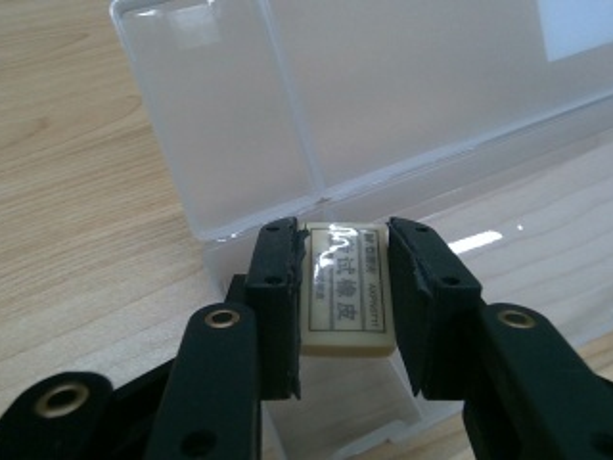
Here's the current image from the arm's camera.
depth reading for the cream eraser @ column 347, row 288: 9.3 centimetres
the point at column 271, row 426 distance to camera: 11.8 centimetres
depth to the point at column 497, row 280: 14.4 centimetres
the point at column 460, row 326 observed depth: 7.5 centimetres
